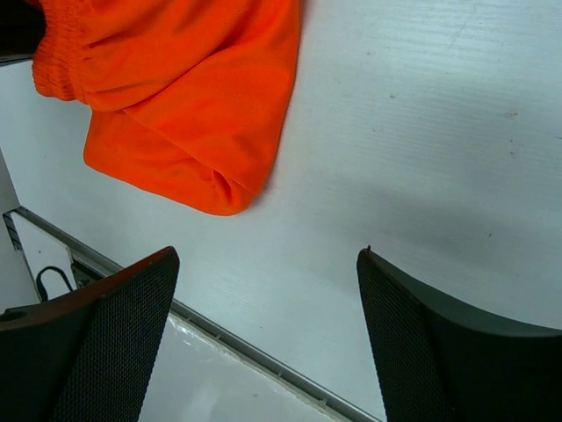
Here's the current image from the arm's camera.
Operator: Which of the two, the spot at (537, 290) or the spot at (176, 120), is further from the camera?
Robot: the spot at (176, 120)
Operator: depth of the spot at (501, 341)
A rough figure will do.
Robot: around 2 inches
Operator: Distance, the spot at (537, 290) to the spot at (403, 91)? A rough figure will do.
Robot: around 6 inches
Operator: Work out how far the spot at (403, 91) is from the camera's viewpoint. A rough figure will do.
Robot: around 8 inches
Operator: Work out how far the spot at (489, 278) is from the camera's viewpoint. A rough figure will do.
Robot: around 9 inches
